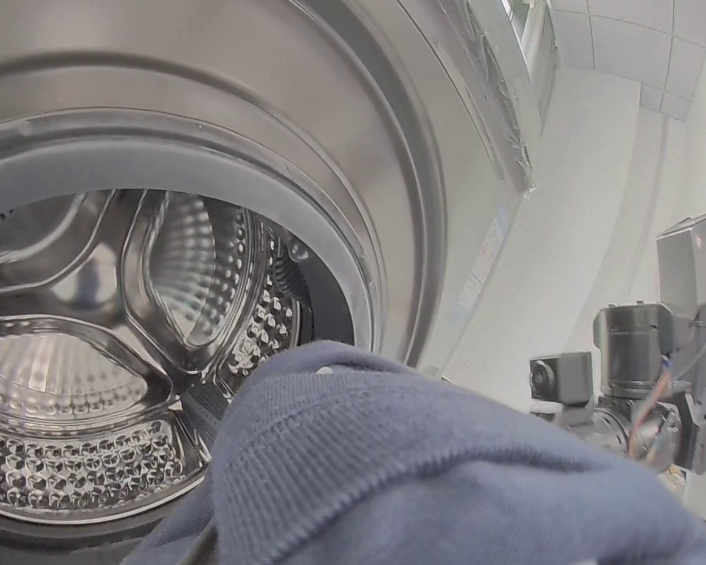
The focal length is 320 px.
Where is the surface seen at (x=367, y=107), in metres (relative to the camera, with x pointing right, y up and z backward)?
(0.009, 0.079, -0.139)

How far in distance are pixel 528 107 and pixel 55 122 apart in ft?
1.12

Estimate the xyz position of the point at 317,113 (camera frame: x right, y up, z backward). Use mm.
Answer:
(-12, 69, -123)

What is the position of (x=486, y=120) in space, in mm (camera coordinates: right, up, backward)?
(95, 111, -209)

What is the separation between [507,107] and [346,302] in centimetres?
18.7

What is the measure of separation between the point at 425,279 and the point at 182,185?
185 mm

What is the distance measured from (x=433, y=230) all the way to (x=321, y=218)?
0.10 m

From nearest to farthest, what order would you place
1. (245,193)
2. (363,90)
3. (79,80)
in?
(79,80)
(245,193)
(363,90)

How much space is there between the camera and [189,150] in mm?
86

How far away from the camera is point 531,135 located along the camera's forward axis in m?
0.29

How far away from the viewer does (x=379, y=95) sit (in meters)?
0.14

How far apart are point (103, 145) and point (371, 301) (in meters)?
0.16

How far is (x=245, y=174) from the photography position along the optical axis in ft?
0.34

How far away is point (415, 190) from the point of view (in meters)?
0.19

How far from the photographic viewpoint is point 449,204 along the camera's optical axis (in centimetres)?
21.5

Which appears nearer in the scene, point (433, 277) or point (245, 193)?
point (245, 193)

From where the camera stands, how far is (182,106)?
0.271ft

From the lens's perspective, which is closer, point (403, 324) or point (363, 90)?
point (363, 90)

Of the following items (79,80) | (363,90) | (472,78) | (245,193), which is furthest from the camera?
(472,78)

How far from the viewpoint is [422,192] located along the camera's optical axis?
0.631 ft

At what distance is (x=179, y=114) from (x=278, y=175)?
0.04m

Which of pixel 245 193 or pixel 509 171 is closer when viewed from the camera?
pixel 245 193

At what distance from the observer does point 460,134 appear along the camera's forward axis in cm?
19.3
